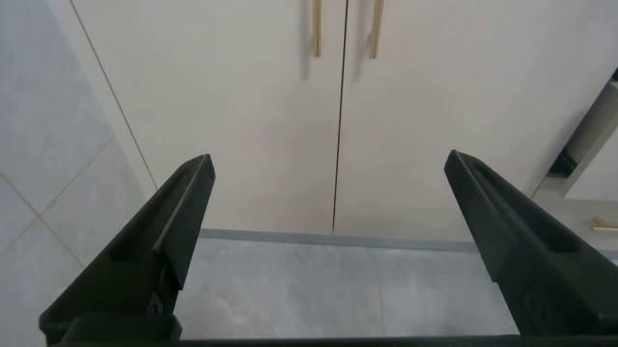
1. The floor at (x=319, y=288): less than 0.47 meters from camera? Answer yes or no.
No
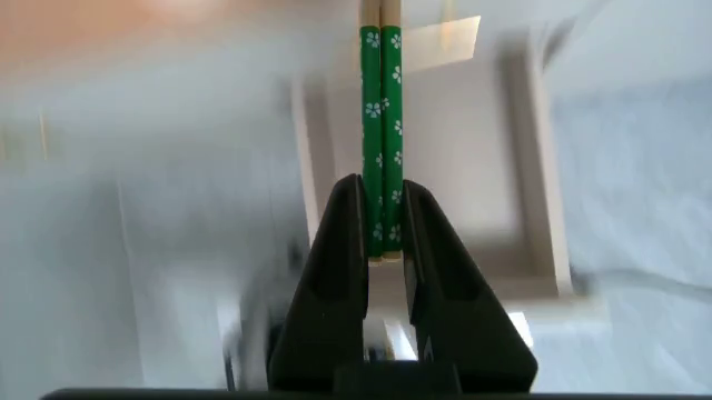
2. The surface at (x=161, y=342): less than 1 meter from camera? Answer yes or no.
No
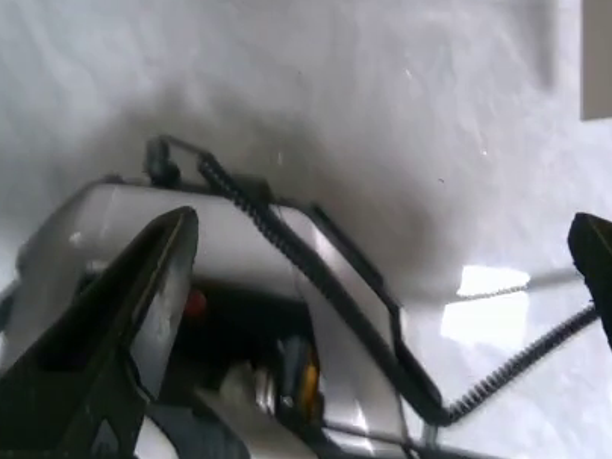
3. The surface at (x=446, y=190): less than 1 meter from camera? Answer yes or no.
Yes
